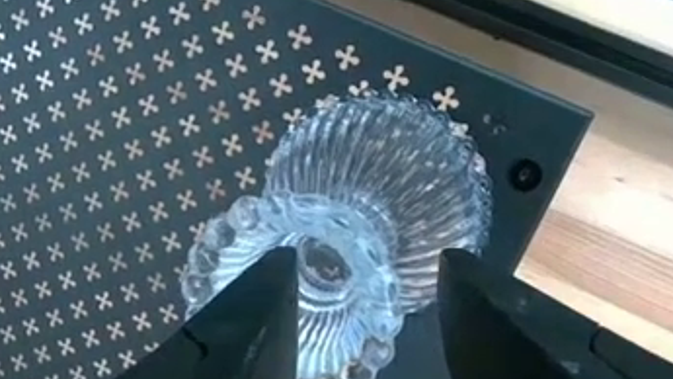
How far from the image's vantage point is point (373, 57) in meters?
0.185

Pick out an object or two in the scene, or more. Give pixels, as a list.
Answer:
- holder [346, 239]

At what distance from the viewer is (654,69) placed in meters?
0.274

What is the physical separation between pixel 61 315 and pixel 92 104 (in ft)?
0.253

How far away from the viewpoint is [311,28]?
0.615 feet

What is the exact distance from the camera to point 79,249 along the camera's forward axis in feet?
0.714

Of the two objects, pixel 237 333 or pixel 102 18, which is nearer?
pixel 237 333

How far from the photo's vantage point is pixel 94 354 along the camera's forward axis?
224mm

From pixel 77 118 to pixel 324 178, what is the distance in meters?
0.090

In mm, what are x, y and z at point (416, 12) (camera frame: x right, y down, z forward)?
(39, -86, 307)

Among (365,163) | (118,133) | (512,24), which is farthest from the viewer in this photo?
(512,24)

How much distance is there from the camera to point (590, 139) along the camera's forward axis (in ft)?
0.992

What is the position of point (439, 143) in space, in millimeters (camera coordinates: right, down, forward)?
(29, -13, 179)

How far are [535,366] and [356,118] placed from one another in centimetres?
11.9

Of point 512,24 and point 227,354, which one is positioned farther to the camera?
point 512,24

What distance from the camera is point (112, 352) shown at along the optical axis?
222 mm

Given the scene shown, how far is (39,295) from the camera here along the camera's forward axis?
8.85 inches

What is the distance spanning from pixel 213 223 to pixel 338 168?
1.82 inches
